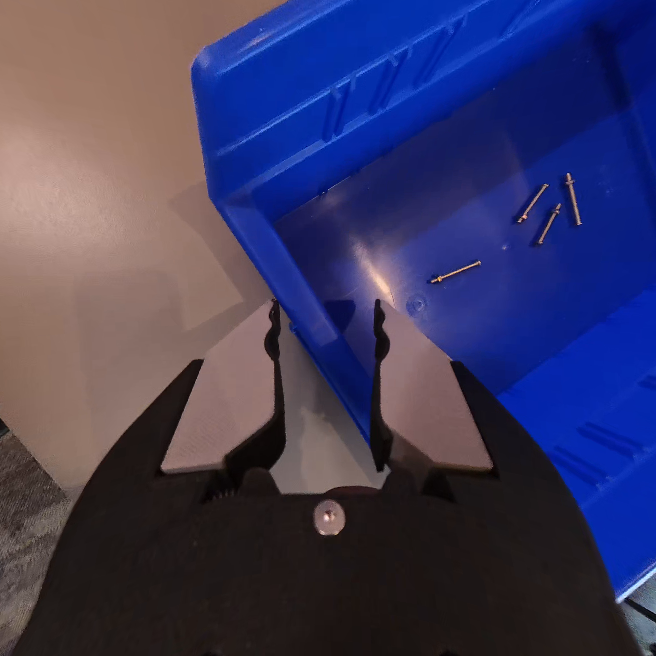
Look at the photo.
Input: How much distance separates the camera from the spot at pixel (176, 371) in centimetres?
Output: roughly 16.4 cm
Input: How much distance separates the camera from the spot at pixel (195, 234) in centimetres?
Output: roughly 15.7 cm
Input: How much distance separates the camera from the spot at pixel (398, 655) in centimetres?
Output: roughly 3.6 cm
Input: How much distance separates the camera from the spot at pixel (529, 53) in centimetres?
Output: roughly 15.8 cm
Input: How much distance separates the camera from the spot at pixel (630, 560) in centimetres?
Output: roughly 10.8 cm
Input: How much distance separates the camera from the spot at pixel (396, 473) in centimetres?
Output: roughly 6.0 cm
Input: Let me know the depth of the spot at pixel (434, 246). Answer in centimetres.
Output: roughly 18.1 cm
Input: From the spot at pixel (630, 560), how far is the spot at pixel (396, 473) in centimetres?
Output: roughly 13.0 cm
